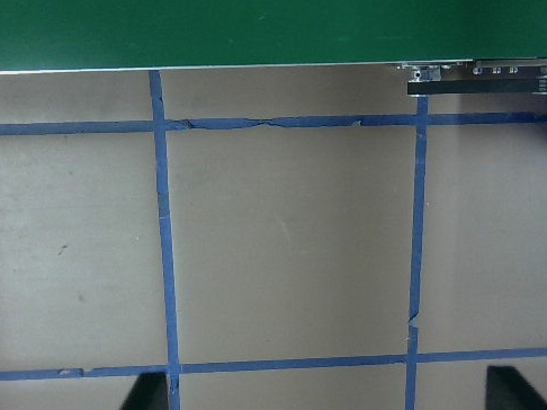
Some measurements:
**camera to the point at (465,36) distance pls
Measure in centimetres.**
The distance between the lens and the point at (465,36) is 38.7 centimeters.

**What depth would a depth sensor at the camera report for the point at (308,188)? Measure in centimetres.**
In this image, the depth of the point at (308,188) is roughly 48.6 centimeters.

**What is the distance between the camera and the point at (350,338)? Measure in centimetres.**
The point at (350,338) has a depth from the camera of 52.3 centimeters.

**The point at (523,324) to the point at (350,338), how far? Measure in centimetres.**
Measured in 3D, the distance from the point at (523,324) to the point at (350,338) is 17.7 centimeters.

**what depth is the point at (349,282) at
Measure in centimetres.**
From where the picture was taken, the point at (349,282) is about 51.0 centimeters away.

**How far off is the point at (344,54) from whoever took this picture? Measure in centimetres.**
Looking through the camera, the point at (344,54) is about 38.7 centimeters away.

